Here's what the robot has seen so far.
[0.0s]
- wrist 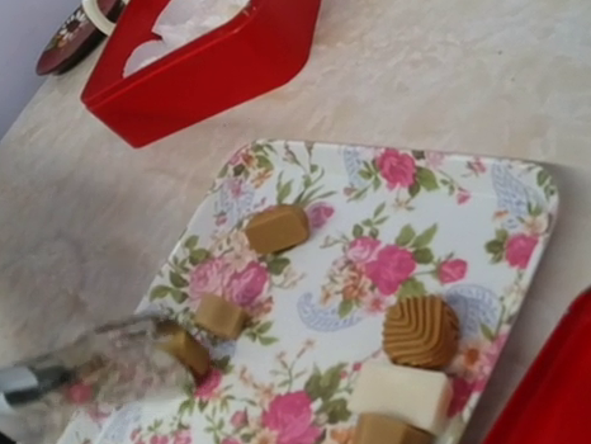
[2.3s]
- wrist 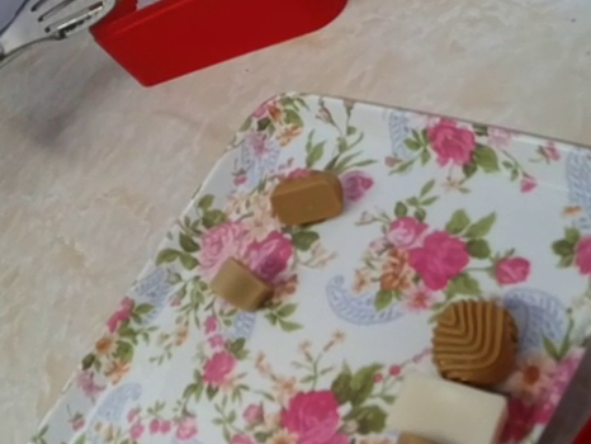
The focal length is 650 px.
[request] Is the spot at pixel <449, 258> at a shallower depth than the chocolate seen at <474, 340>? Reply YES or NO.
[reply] NO
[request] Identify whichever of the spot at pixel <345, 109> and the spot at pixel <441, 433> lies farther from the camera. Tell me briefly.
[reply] The spot at pixel <345, 109>, by depth.
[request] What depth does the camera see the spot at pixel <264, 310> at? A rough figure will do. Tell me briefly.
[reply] About 11 inches.
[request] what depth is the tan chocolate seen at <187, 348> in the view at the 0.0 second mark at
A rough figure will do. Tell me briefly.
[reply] 12 inches or so.
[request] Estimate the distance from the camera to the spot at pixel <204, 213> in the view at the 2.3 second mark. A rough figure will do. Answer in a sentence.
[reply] It's 13 inches away.
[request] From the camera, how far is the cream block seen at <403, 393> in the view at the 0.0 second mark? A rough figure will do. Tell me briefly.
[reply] Depth: 9 inches.
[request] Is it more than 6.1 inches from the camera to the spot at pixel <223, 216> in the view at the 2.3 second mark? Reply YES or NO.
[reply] YES
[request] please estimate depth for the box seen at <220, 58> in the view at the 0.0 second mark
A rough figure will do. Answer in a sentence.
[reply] That's 17 inches.
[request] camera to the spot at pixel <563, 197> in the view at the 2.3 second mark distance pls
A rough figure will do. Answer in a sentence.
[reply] I'd estimate 9 inches.
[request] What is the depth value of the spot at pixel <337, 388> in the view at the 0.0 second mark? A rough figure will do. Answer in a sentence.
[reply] Its depth is about 10 inches.
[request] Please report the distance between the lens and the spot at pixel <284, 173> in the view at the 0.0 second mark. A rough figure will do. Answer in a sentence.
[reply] It's roughly 15 inches from the lens.
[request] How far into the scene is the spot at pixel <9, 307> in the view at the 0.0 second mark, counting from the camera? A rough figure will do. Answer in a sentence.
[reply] That's 20 inches.
